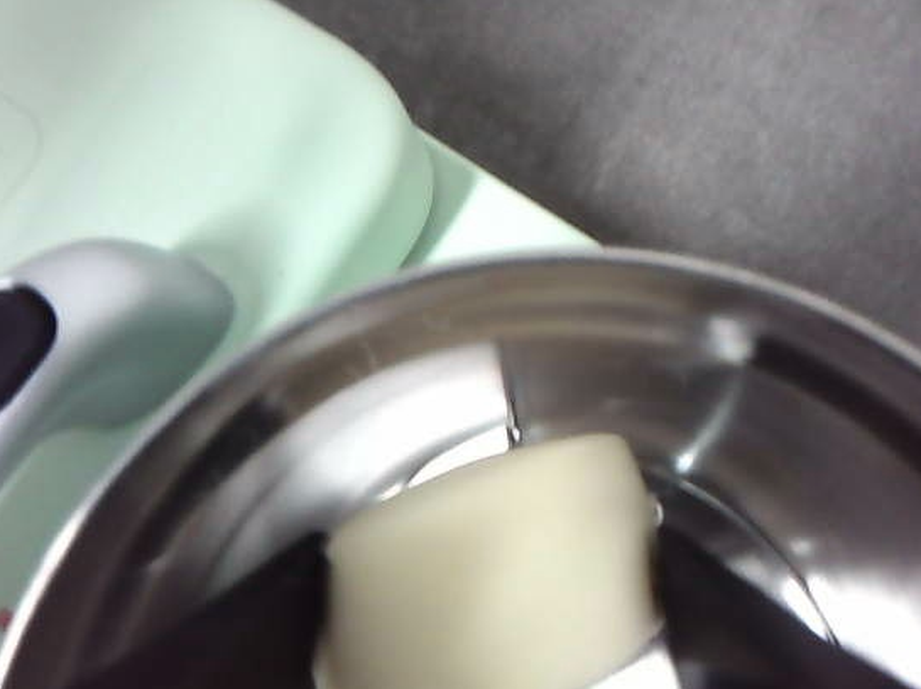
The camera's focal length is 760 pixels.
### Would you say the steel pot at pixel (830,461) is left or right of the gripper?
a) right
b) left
a)

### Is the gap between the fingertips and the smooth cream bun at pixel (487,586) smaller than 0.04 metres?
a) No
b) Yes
b)

